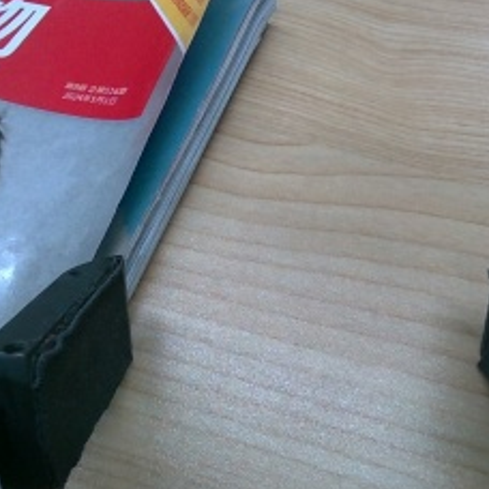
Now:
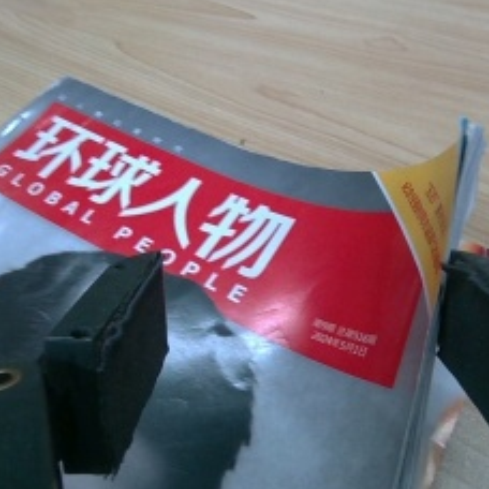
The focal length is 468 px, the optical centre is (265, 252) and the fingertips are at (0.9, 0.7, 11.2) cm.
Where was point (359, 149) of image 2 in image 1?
out of view
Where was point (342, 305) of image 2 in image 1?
[94, 69]
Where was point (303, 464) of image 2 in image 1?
[49, 192]
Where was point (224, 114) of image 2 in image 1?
out of view
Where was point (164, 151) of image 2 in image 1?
out of view
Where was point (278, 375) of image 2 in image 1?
[27, 130]
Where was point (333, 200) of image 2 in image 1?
out of view
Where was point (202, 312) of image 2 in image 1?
out of view
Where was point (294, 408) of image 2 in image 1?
[43, 152]
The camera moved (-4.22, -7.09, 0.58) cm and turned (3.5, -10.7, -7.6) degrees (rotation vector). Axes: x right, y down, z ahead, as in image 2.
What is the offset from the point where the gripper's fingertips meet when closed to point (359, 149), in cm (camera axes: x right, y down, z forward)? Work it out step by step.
Same point in image 1: out of view, so can't triangulate
Depth ≈ 18.9 cm
Right of the camera = (x − centre x) × depth / focal length = (359 − 265) × 18.9 / 468 = 3.8 cm
Down from the camera = (y − centre y) × depth / focal length = (149 − 252) × 18.9 / 468 = -4.2 cm
From the fingertips = (right, down, depth) − fingertips = (3.8, -4.2, 18.9) − (0.9, 0.7, 11.2) = (2.9, -4.9, 7.7) cm
Between the fingers? no
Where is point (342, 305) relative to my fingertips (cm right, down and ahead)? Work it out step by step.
Same point in image 1: (94, 69)
Lens distortion: small
Without the rotation = (94, 69) rotated by (-3.5, 10.7, 7.6) degrees = (212, 94)
Disparity in y = 94 − 305 = -211 px
Pixels from centre = 94 − 252 = -158 px
Depth = (focal length × move down − pixels from centre × move ahead) / disparity = (468 × (-7.09) − (-158) × 0.58) / (-211) = (-3318.12 − (-91.64)) / (-211) = -3226.48 / (-211) = 15.3 cm
Right of the camera = (x − centre x) × depth / focal length = (342 − 265) × 15.3 / 468 = 2.5 cm
Down from the camera = (y − centre y) × depth / focal length = (305 − 252) × 15.3 / 468 = 1.7 cm
From the fingertips = (right, down, depth) − fingertips = (2.5, 1.7, 15.3) − (0.9, 0.7, 11.2) = (1.6, 1.0, 4.1) cm
Between the fingers? no
